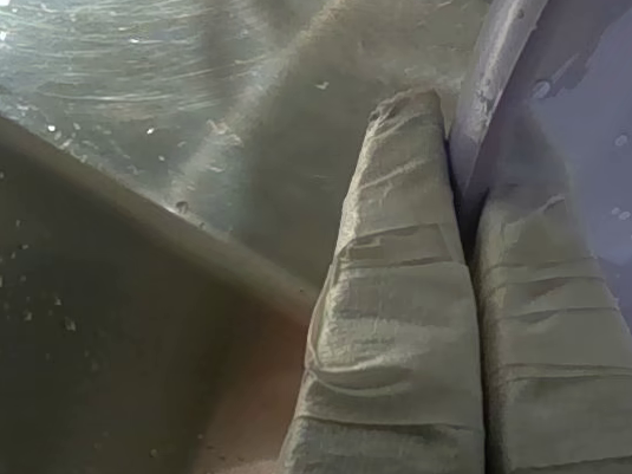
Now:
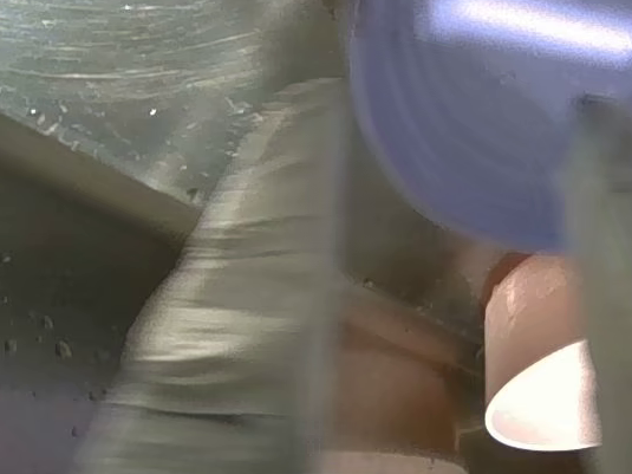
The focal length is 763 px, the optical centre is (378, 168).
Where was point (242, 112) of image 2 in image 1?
[223, 133]
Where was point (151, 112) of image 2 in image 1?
[149, 131]
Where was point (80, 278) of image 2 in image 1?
[84, 269]
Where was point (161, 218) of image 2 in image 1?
[154, 224]
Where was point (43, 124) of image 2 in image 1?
[58, 140]
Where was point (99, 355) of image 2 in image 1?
[98, 333]
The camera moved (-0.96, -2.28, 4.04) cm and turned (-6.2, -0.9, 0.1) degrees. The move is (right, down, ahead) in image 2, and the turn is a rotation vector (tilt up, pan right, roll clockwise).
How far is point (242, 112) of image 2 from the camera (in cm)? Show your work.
Match in image 1: (223, 133)
Lens distortion: small
With the camera's turn undone = (223, 133) rotated by (6.2, 0.9, -0.1) degrees = (234, 50)
Disparity in y = 50 - 112 = -62 px
Pixels from centre = 50 - 168 = -118 px
Depth = (focal length * move down - pixels from centre * move ahead) / disparity = (763 * (-2.28) - (-118) * 4.04) / (-62) = (-1739.64 - (-476.72)) / (-62) = -1262.92 / (-62) = 20.4 cm
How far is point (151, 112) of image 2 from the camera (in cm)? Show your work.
Match in image 1: (149, 131)
Lens distortion: small
With the camera's turn undone = (149, 131) rotated by (6.2, 0.9, -0.1) degrees = (159, 48)
Disparity in y = 48 - 112 = -64 px
Pixels from centre = 48 - 168 = -120 px
Depth = (focal length * move down - pixels from centre * move ahead) / disparity = (763 * (-2.28) - (-120) * 4.04) / (-64) = (-1739.64 - (-484.8)) / (-64) = -1254.84 / (-64) = 19.6 cm
